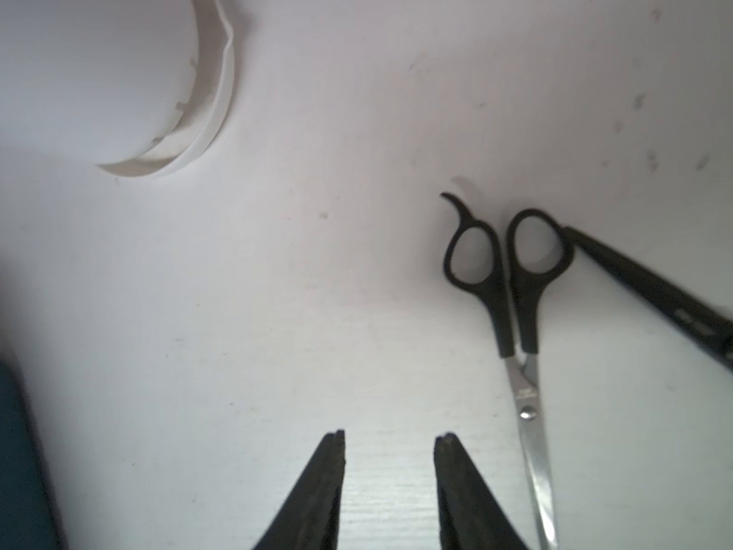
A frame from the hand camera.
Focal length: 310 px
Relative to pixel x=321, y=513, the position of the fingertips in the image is higher.
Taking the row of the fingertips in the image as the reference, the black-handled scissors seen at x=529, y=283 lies above it.
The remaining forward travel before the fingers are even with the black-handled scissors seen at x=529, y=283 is 6cm.
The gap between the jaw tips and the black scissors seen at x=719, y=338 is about 14cm.
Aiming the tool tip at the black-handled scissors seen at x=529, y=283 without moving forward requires 6cm to the right and 2cm up.
